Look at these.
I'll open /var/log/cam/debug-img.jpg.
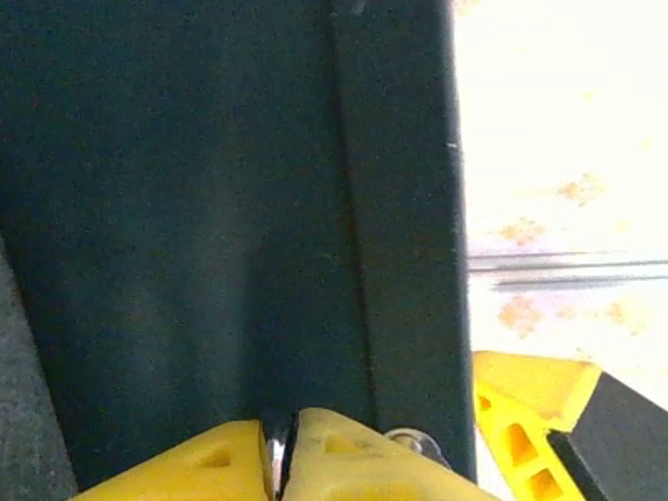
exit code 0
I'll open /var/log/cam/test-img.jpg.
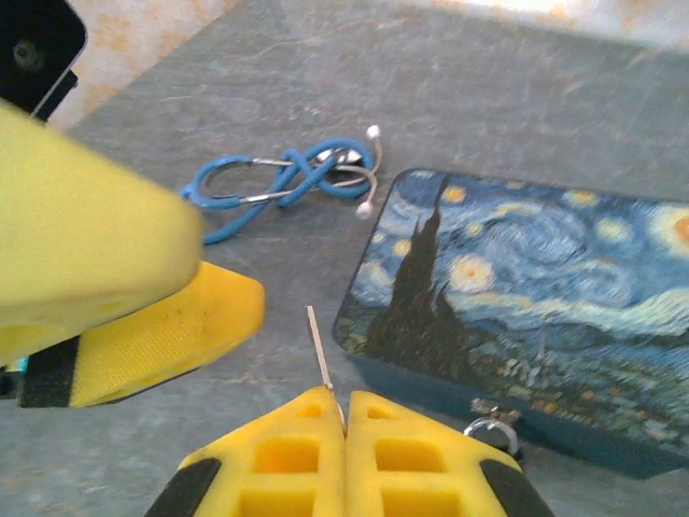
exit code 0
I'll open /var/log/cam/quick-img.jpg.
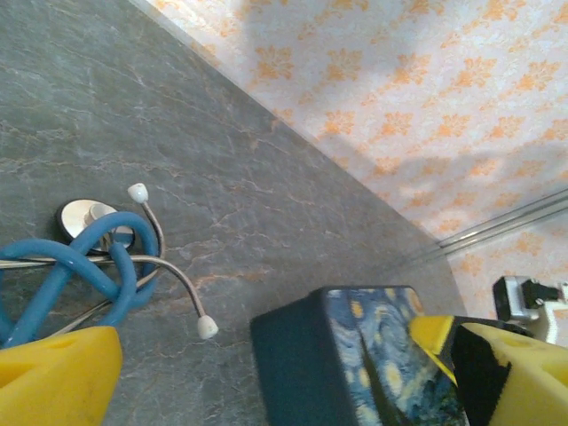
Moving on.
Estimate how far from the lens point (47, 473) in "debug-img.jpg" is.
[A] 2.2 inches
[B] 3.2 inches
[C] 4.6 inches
[C]
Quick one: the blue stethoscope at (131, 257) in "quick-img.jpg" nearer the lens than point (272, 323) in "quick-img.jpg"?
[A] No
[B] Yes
[B]
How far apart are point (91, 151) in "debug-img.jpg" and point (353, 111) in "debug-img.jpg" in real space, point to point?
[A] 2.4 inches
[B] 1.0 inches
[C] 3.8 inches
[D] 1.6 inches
[D]
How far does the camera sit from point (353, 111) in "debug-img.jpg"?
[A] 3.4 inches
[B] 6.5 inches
[A]
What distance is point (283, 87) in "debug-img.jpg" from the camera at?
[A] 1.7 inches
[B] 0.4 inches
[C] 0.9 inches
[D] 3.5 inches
[D]
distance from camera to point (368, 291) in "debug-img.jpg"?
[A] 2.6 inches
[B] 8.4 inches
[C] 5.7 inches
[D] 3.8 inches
[D]
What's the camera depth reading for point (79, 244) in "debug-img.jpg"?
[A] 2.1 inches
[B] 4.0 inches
[B]
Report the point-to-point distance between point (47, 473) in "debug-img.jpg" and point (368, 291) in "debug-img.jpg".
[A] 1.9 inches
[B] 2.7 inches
[B]
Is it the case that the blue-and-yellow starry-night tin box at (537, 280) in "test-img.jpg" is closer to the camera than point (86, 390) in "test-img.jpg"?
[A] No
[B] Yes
[A]
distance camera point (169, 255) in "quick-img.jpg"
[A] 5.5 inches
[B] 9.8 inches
[B]
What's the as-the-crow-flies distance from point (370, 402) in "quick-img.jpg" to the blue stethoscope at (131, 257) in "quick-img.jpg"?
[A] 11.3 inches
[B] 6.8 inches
[B]
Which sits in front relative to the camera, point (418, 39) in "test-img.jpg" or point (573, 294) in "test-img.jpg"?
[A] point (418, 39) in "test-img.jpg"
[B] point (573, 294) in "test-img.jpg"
[B]
